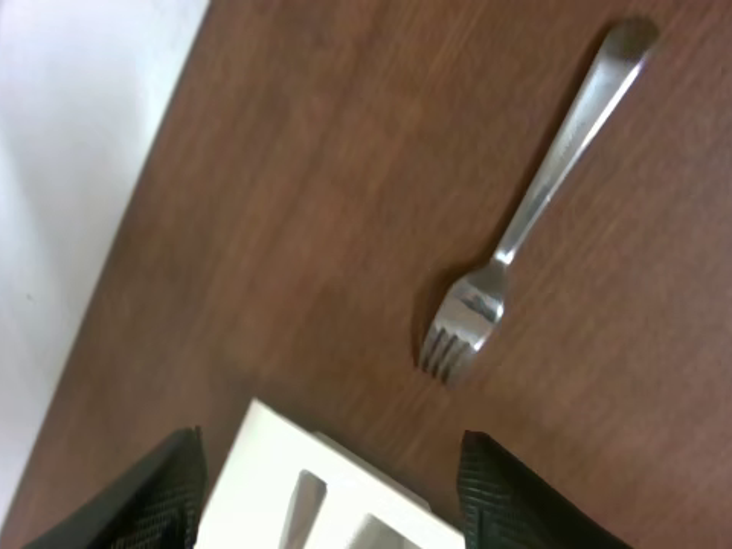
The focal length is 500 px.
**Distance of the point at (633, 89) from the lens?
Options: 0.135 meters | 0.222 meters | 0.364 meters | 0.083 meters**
0.222 meters

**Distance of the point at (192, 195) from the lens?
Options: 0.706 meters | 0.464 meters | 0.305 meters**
0.305 meters

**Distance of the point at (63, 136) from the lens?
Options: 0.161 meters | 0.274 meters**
0.274 meters

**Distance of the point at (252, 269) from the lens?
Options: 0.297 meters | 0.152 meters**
0.297 meters

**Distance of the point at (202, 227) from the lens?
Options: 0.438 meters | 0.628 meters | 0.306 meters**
0.306 meters

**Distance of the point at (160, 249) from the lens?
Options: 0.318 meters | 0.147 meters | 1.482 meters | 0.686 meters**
0.318 meters

